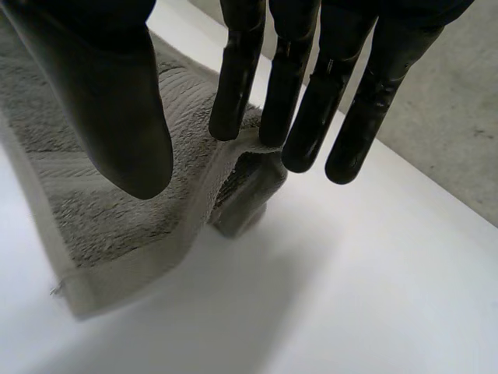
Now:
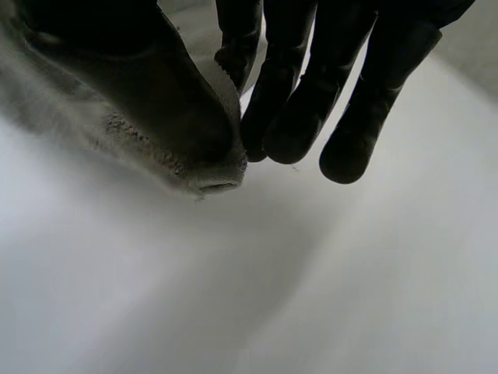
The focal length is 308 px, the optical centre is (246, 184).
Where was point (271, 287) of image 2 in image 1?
out of view
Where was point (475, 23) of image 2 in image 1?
[436, 130]
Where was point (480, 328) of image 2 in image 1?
out of view
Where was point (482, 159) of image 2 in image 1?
[483, 253]
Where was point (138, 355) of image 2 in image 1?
out of view
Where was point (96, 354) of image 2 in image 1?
out of view
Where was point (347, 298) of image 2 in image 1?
out of view
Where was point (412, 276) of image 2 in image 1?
out of view
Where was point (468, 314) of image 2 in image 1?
out of view
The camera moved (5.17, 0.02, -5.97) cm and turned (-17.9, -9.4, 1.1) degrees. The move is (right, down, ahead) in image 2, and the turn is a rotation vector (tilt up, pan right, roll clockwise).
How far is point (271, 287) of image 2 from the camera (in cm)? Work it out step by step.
In image 1: out of view, so can't triangulate
Depth ≈ 21.0 cm
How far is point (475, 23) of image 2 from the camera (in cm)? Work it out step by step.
In image 1: (436, 130)
Lens distortion: small
Without the rotation = (436, 130) rotated by (17.9, 9.4, -1.1) degrees = (544, -1)
Shift in x = 544 − 475 = 69 px
Pixels from centre = 544 − 246 = 298 px
Depth = (focal length × move right − pixels from centre × move ahead) ÷ shift = (308 × 5.17 − 298 × (-5.97)) ÷ 69 = (1592.36 − (-1779.06)) ÷ 69 = 3371.42 ÷ 69 = 48.9 cm
